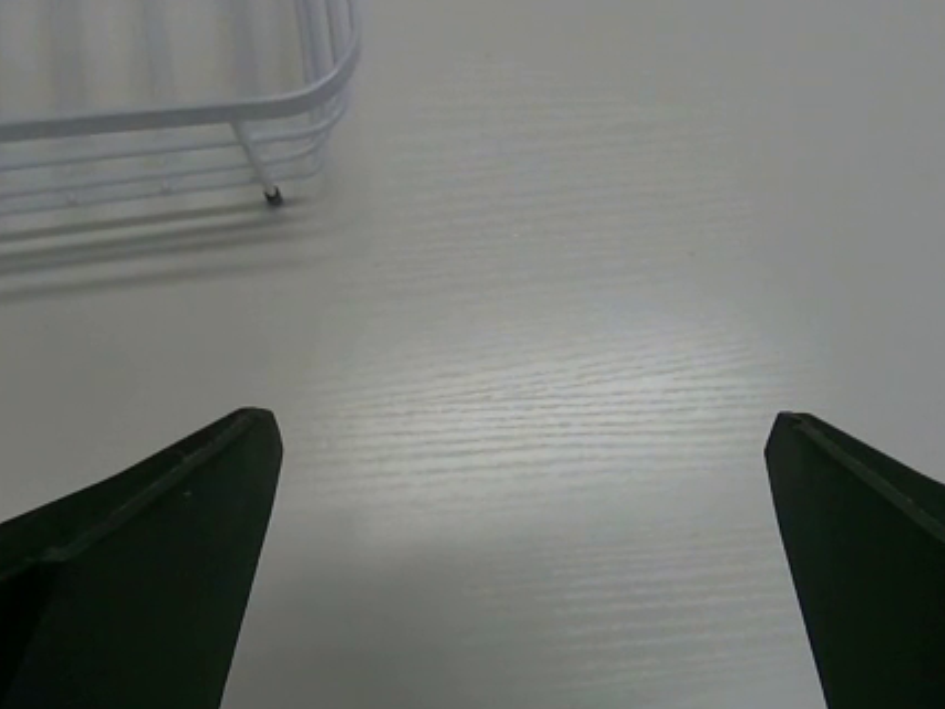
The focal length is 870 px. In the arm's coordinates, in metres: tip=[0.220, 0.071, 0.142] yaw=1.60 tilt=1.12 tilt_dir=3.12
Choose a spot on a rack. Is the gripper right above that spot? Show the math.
Rack: at (80, 5)
Spot straight below the gripper: (476, 490)
Error right in the picture ≈ -0.149 m
Error up in the picture ≈ 0.177 m
Picture right, in the arm's axes = (cos(yaw), sin(yaw)) = (cos(1.60), sin(1.60)) = (-0.029, 1.000)
Picture up, in the arm's axes = (-sin(yaw), cos(yaw)) = (-1.000, -0.029)
Move = error right · picture right + error up · picture up = -0.149 · (-0.029, 1.000) + 0.177 · (-1.000, -0.029) = (-0.173, -0.154) m
Goal = tip + move = (0.220, 0.071) + (-0.173, -0.154) = (0.047, -0.083) m
Length of the move = √((-0.173)² + (-0.154)²) = 0.232 m
Lined up (within 0.02 m)? 0.232 ≥ 0.02, so no
